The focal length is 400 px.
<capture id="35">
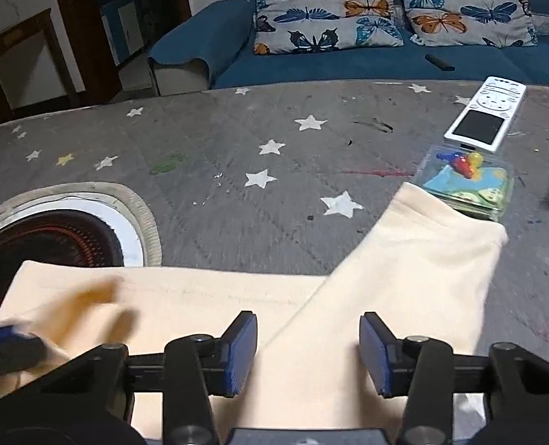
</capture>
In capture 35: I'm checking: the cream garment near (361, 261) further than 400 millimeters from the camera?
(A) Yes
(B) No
(B)
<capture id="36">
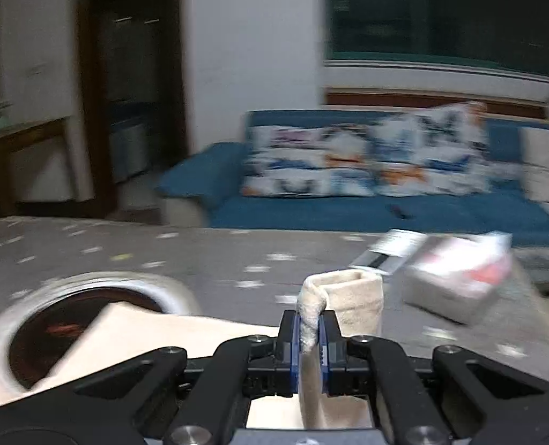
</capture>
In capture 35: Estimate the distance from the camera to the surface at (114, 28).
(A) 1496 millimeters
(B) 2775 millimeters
(B)
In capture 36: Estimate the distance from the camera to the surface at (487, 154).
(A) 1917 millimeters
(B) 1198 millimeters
(A)
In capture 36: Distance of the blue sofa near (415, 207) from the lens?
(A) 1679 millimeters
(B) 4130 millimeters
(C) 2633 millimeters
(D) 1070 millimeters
(A)
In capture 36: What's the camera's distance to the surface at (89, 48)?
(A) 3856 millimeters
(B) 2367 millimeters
(B)
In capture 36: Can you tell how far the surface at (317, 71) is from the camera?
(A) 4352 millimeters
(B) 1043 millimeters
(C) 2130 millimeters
(C)
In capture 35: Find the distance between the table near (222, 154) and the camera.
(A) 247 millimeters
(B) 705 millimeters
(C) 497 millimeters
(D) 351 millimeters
(D)
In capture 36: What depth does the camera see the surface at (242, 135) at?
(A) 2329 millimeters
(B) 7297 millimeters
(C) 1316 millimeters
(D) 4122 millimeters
(A)
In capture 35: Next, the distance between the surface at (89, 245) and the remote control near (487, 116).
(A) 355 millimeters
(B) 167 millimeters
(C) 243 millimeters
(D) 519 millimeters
(A)
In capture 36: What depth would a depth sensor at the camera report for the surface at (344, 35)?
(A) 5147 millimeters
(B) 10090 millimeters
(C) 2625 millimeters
(C)
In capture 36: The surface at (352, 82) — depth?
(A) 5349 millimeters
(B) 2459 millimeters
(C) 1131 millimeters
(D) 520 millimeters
(B)
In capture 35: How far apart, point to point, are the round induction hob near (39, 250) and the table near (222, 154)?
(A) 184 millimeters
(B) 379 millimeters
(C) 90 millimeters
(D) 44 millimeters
(A)
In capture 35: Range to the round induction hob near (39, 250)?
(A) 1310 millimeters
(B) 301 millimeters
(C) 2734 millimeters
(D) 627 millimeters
(B)
